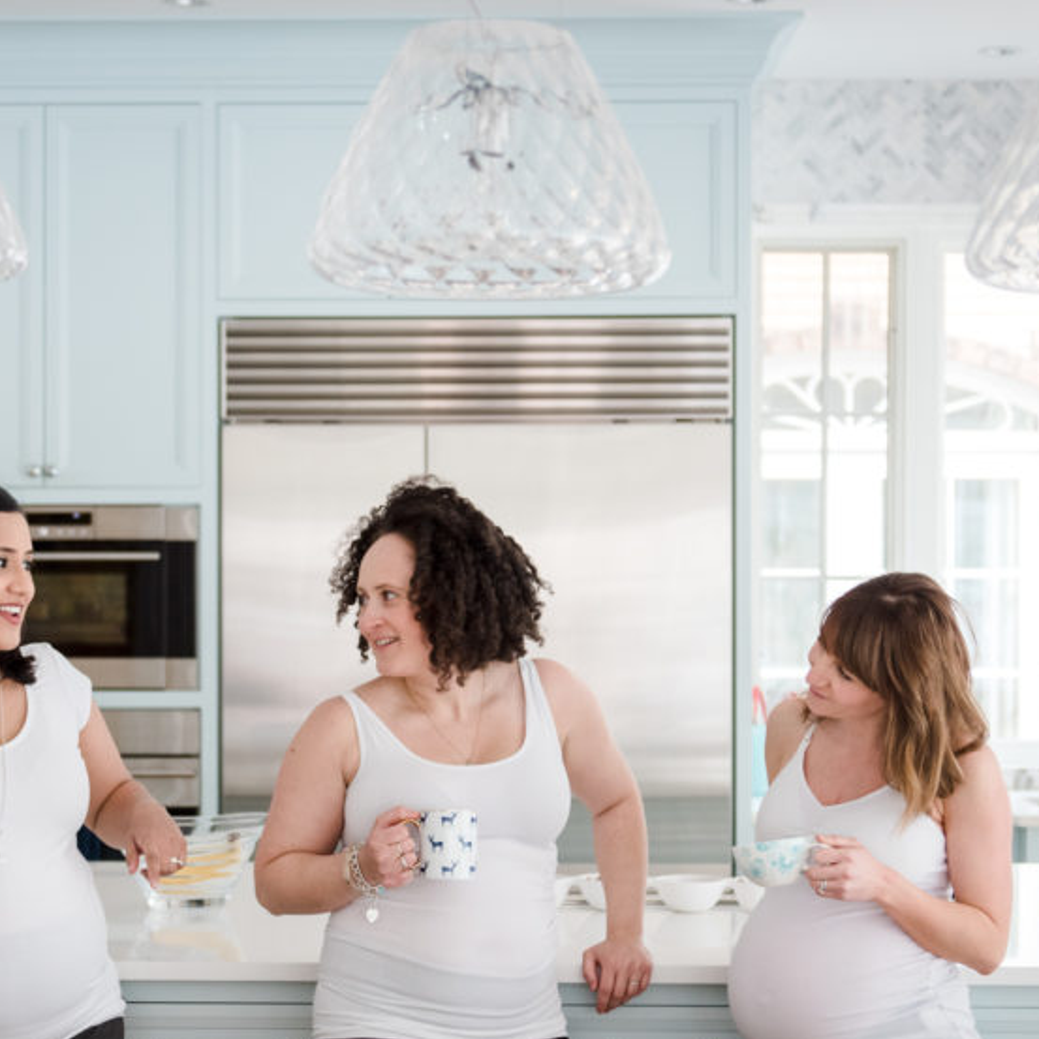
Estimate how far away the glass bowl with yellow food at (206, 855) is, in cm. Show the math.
Edge pixels: (153, 905), (265, 815)
Physical span ≈ 21.0 cm
Span in the image = sqrt((265 - 153)^2 + (905 - 815)^2) = 144 px
Focal length ≈ 1650 px
Depth = focal length * physical span / span in the image = 1650 * 21.0 / 144 = 240.6 cm
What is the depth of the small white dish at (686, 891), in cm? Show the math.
Edge pixels: (651, 885), (728, 885)
Physical span ≈ 11.2 cm
Span in the image = 728 - 651 = 77 px
Depth = focal length * physical span / span in the image = 1650 * 11.2 / 77 = 240.0 cm
